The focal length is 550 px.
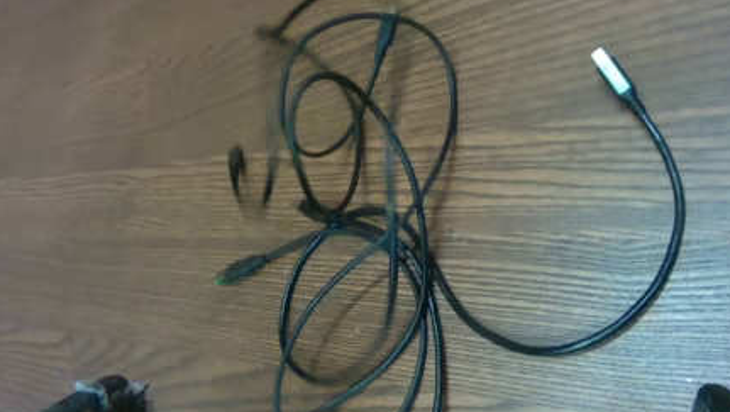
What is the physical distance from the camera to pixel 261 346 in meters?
0.403

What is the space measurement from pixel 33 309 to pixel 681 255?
59.7 cm

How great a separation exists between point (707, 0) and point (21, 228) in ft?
2.278

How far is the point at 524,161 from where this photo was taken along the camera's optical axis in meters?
0.327

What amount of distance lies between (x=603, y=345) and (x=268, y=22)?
39.7 centimetres

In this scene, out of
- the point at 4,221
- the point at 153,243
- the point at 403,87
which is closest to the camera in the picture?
the point at 403,87

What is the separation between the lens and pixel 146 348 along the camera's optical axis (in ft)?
1.553

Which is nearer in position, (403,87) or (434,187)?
(434,187)

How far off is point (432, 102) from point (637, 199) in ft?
0.506

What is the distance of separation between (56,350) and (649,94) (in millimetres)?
551

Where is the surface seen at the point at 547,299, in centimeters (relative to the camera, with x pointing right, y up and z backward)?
(10.1, -5.2, -29.6)

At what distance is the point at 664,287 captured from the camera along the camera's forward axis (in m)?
0.264

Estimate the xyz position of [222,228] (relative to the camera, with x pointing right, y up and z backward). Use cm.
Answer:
(-11.5, -1.8, -46.4)

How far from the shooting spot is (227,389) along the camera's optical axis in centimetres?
41.1

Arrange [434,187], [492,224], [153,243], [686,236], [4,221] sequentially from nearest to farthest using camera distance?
[686,236], [492,224], [434,187], [153,243], [4,221]

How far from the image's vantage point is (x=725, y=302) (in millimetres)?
246

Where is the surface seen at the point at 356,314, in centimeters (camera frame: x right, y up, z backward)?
(-0.5, -7.1, -36.5)

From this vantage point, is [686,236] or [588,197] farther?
[588,197]

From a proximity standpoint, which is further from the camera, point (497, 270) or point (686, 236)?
point (497, 270)

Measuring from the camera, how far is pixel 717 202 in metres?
0.260

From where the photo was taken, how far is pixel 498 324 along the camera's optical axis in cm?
30.8

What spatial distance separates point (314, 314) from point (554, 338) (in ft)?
0.550

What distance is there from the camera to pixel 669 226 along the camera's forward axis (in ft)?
0.885
